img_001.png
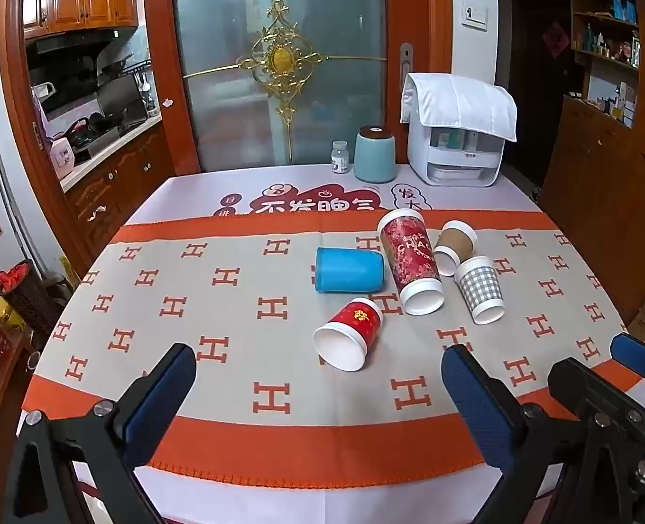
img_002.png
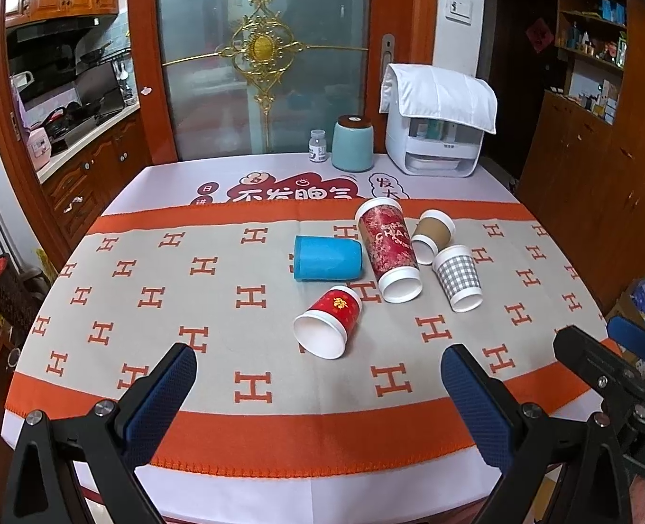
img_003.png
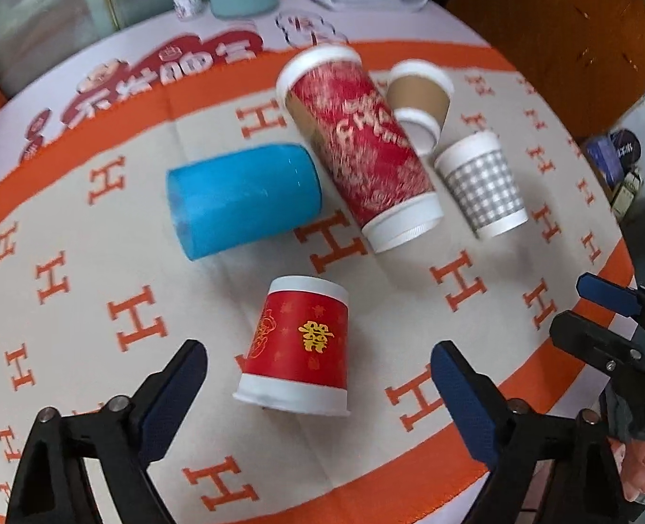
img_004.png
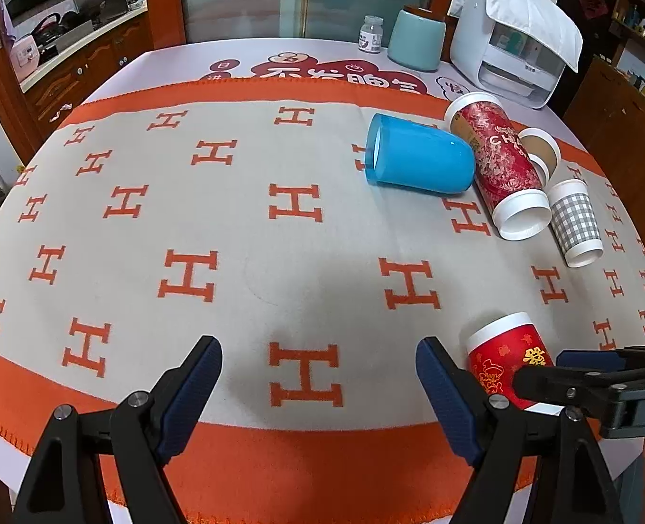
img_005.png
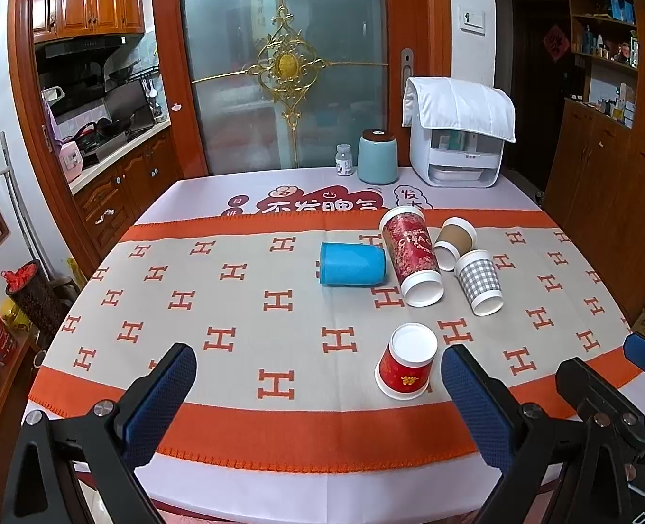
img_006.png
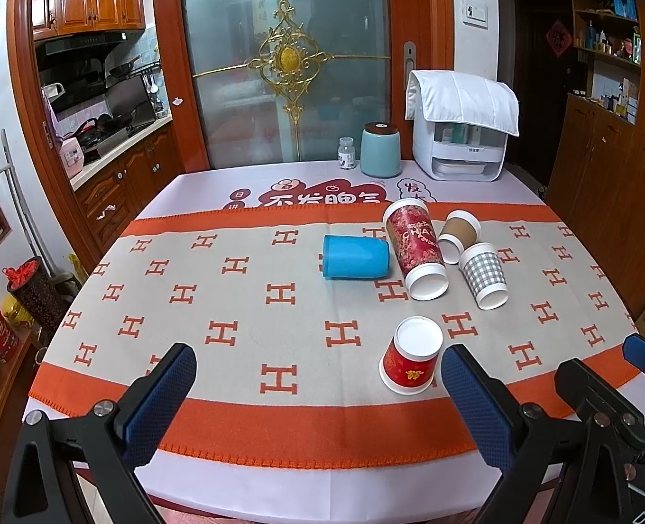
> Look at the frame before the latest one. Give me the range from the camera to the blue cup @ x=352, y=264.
45 centimeters
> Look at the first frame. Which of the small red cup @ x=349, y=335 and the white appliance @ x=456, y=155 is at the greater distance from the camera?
The white appliance
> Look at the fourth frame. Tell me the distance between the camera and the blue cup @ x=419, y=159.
24 centimeters
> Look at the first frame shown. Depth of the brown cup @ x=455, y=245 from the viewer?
46 centimeters
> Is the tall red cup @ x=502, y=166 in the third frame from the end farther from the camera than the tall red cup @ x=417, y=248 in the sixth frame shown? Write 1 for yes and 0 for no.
0
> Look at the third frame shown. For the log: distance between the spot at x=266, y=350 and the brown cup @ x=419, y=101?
25 centimeters
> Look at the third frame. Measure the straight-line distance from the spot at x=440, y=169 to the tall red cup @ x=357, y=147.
11 centimeters
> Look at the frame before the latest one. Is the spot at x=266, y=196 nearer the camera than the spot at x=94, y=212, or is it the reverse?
The spot at x=266, y=196
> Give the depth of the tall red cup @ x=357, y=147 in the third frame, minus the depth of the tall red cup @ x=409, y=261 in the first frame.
-23 centimeters
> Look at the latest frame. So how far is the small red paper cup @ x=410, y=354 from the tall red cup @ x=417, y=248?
19 centimeters
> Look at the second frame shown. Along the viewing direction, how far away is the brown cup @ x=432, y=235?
48 centimeters
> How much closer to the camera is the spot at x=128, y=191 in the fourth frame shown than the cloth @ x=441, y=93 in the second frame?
34 centimeters
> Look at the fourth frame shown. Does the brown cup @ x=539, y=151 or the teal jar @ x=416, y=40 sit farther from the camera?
The teal jar
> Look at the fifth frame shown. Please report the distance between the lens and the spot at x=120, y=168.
145 centimeters
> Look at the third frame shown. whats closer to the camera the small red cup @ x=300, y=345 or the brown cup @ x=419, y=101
The small red cup
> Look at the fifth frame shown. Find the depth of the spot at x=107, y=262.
57 centimeters
